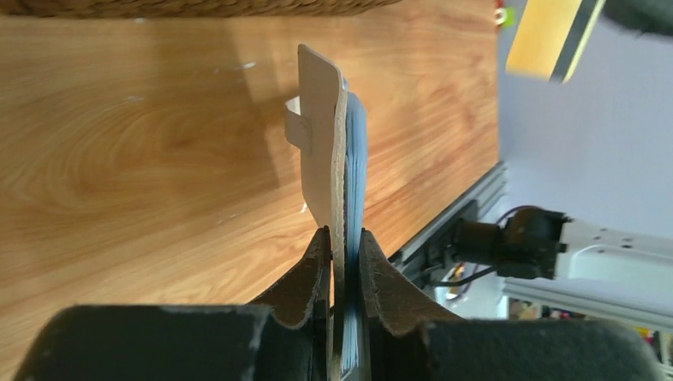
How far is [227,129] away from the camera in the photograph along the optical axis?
236mm

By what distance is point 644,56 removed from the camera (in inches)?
23.07

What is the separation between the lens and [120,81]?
0.186 m

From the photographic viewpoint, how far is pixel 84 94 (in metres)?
0.175

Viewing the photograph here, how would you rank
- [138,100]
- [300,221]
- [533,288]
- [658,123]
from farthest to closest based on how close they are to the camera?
[533,288] → [658,123] → [300,221] → [138,100]

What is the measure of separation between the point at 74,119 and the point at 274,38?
5.43 inches

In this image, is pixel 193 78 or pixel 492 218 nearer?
pixel 193 78

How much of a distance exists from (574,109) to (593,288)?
36.8cm

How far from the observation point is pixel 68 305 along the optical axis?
0.176 metres

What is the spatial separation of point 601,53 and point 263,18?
2.100ft

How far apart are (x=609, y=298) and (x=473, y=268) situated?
1.172ft

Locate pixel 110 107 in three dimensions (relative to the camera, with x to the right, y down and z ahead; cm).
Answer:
(-11.0, -4.1, 18.4)

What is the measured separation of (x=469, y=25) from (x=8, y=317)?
0.605m

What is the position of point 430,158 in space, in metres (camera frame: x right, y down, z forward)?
(0.122, -0.041, 0.475)

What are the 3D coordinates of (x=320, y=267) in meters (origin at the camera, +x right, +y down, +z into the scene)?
(-0.004, 0.021, 0.101)

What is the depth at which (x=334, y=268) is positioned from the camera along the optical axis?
0.101 m

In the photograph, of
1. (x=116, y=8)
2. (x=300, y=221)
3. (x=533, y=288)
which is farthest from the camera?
(x=533, y=288)

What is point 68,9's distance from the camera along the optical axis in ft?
0.498

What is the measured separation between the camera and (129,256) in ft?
0.644

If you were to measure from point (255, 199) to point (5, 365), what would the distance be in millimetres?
146

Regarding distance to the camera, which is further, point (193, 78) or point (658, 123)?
point (658, 123)

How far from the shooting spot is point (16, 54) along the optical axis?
156 mm

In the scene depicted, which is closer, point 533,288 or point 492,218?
point 492,218
